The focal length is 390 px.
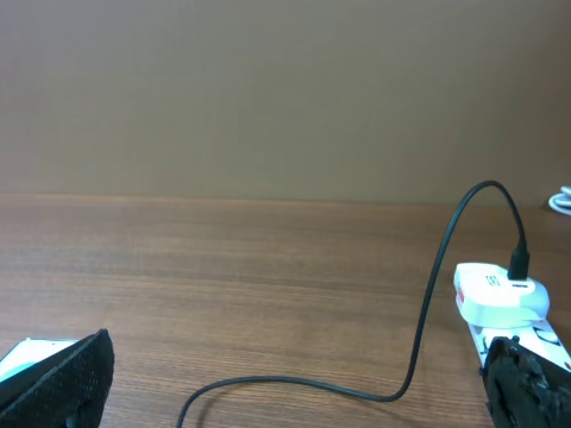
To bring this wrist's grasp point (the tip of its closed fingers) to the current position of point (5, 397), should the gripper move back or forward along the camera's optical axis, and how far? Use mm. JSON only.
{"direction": "back", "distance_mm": 30}

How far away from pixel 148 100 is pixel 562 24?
58.9 centimetres

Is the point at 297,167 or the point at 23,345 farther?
the point at 297,167

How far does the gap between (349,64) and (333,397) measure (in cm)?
43.2

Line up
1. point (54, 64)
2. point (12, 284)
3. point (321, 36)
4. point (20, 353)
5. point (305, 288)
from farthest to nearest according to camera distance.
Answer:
point (54, 64) → point (321, 36) → point (12, 284) → point (305, 288) → point (20, 353)

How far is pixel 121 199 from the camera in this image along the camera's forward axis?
2.212 feet

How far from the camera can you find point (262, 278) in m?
0.447

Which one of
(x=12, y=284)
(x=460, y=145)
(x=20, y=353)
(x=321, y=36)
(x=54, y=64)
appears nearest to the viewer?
(x=20, y=353)

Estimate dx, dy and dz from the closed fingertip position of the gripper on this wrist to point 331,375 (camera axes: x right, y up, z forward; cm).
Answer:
(3.5, -9.9, 22.3)

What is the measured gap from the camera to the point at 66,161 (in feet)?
2.232

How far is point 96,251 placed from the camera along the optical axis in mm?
516

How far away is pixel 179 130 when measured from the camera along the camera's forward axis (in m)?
0.624

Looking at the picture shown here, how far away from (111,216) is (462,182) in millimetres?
550

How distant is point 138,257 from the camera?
0.499m

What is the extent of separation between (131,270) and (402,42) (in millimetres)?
461

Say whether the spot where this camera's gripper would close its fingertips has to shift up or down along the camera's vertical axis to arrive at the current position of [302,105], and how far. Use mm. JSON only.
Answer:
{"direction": "up", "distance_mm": 197}

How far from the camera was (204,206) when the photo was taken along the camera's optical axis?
0.635 meters

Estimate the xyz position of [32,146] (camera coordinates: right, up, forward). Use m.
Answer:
(-0.436, 0.116, 0.677)

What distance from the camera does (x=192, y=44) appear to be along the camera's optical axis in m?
0.561

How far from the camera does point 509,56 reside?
0.504 meters

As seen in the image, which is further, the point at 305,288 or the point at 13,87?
the point at 13,87

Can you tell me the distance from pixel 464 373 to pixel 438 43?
1.371 feet

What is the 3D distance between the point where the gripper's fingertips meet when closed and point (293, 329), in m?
0.284

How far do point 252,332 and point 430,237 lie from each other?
11.23 inches

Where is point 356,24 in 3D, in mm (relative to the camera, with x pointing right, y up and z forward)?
(96, 256, 515)

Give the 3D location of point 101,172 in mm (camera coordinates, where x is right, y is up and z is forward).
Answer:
(-318, 71, 679)
